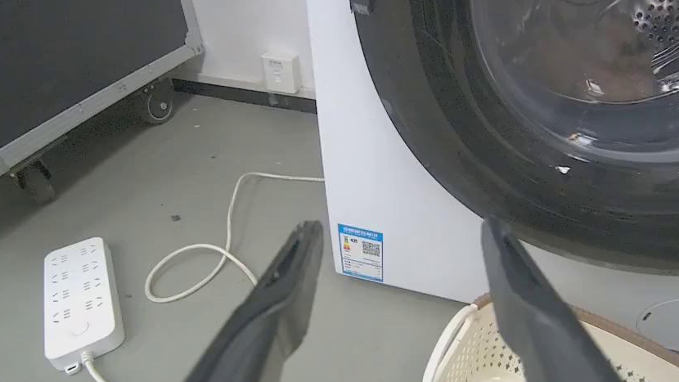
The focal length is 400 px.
Q1. Please determine whether pixel [80, 10] is closer to the camera than pixel [598, 204].
A1. No.

Q2. quick q: pixel [274, 204] under 74 inches from the cam?
A2. Yes.

Q3. How far into the scene is pixel [565, 123], counting from the camera? Roughly is fine.
A3. About 15 inches.

